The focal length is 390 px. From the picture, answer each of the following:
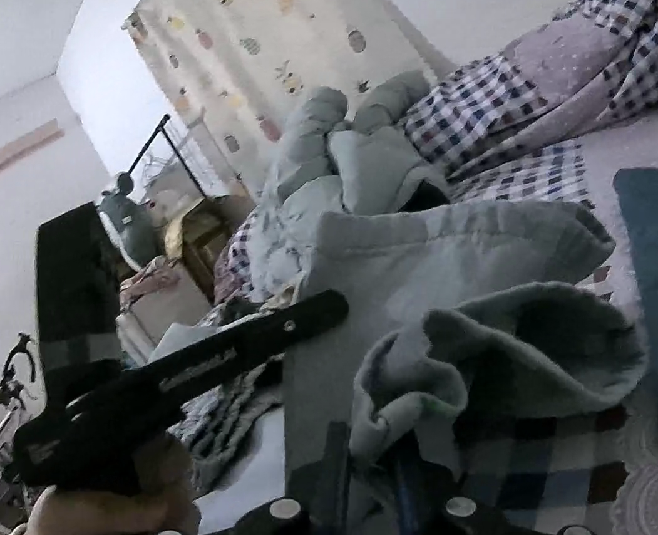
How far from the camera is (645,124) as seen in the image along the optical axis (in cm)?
55.5

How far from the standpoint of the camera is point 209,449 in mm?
320

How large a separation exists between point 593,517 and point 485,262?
13.6 cm

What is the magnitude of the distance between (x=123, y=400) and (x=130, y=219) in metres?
2.002

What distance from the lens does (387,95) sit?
946 mm

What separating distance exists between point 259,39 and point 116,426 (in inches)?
67.58

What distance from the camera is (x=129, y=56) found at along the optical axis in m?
1.822

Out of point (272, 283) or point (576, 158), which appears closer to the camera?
point (576, 158)

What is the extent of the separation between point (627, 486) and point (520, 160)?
2.515ft

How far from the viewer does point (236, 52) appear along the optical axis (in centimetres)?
153.0

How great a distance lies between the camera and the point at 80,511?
105mm

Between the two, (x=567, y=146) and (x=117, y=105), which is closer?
(x=567, y=146)

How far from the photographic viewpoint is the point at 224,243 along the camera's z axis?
6.086 ft

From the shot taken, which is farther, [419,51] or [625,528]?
[419,51]

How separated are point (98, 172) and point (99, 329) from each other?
2.833 metres

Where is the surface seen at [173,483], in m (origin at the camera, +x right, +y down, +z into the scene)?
(-0.074, 0.094, 0.145)

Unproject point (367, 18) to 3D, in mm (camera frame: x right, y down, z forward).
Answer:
(111, -932, 1206)

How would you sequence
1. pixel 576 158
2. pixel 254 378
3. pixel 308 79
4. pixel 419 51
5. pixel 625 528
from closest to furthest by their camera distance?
pixel 625 528
pixel 254 378
pixel 576 158
pixel 419 51
pixel 308 79

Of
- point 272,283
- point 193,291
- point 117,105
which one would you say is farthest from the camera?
point 117,105

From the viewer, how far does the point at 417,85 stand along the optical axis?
1.012 metres

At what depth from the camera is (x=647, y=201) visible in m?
0.277

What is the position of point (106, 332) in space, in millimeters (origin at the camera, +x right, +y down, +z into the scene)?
(-97, 24, 145)

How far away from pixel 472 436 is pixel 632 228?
26.6 cm
